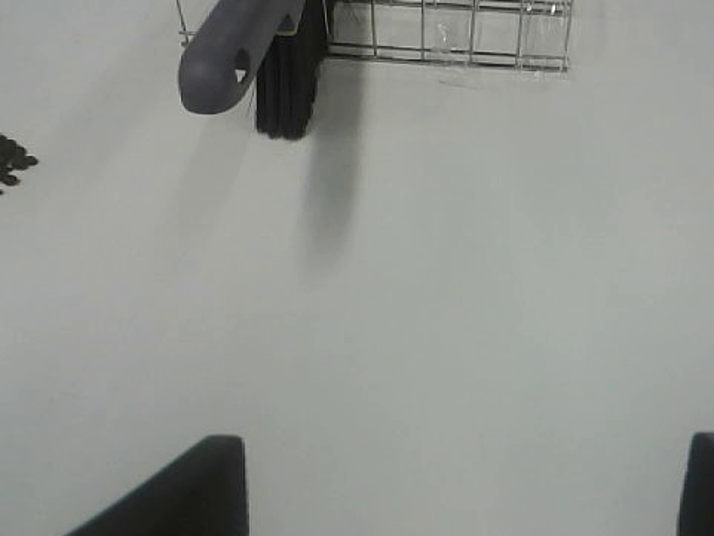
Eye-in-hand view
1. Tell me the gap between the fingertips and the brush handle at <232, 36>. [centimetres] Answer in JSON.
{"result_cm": 30.2}
